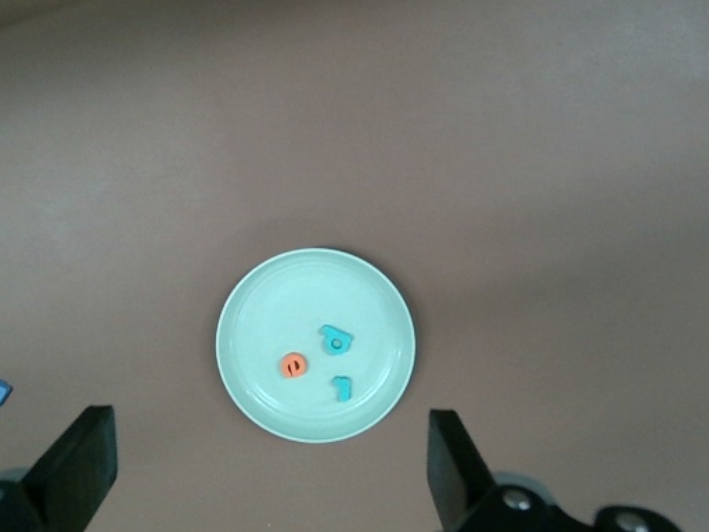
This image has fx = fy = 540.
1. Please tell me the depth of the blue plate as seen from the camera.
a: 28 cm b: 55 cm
b
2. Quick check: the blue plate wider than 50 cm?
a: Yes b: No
b
